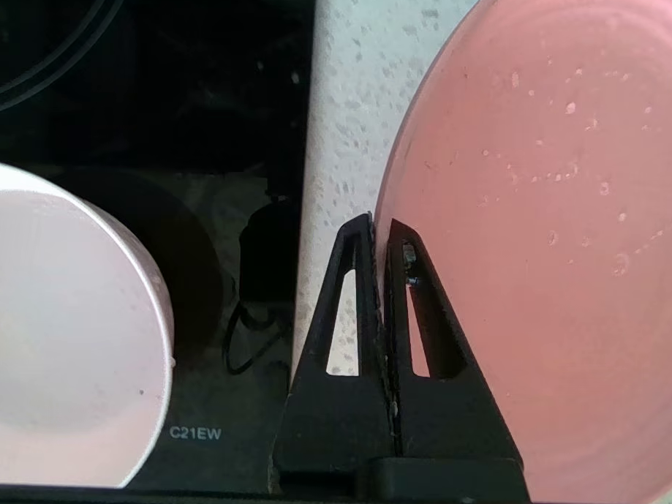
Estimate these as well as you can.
The photo places the dark hob at (76, 95) at a depth of 0.186 meters.
From where the picture was taken, pixel (480, 49) is about 0.148 meters away.
The depth of pixel (112, 47) is 0.184 meters.
The camera is separated from pixel (589, 349) by 0.200 meters.
Measured from the camera, the closer of pixel (458, 185) and pixel (10, 108) is pixel (458, 185).
